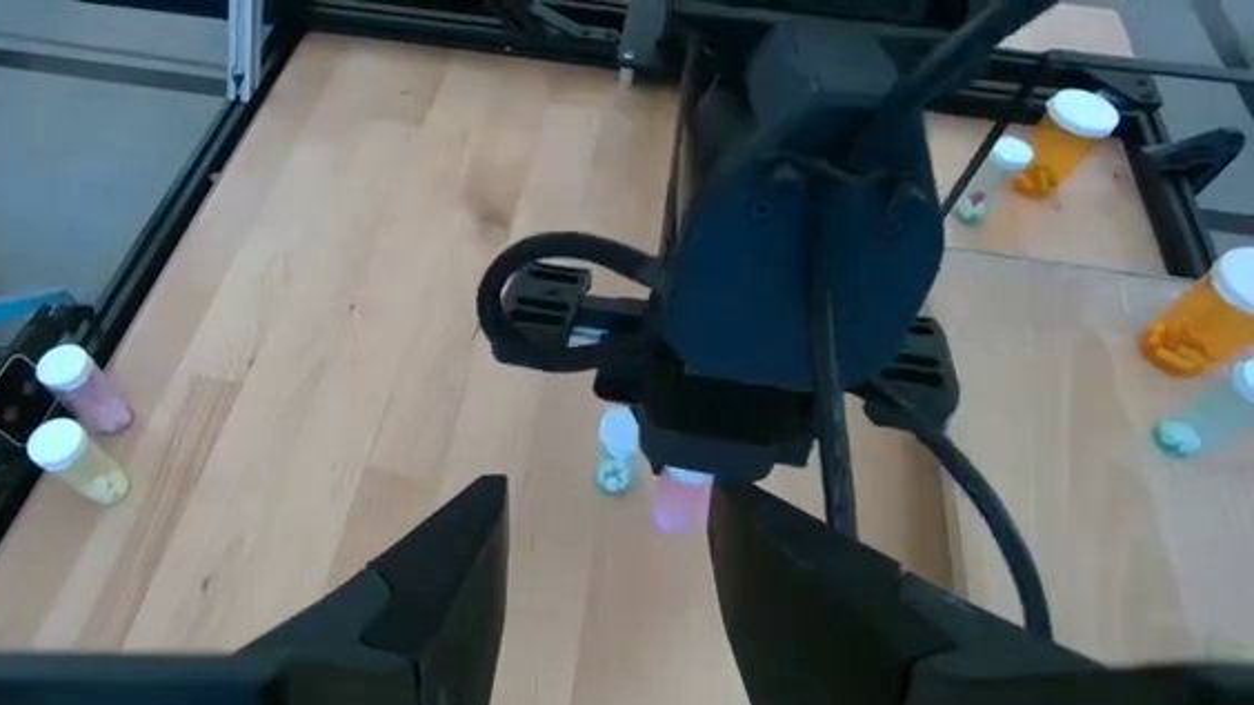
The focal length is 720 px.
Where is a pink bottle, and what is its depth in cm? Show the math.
Location: (70, 376)
Edges: (47, 352), (123, 427)
Span in pixels = sqrt((123 - 47)**2 + (427 - 352)**2) = 107 px
Actual span ~ 6.2 cm
Depth = focal length * actual span / span in pixels = 720 * 6.2 / 107 = 41.7 cm
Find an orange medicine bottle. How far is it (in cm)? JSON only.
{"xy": [1197, 336], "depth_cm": 39.9}
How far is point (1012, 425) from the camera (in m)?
0.397
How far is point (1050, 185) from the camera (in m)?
0.550
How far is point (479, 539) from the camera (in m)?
0.084
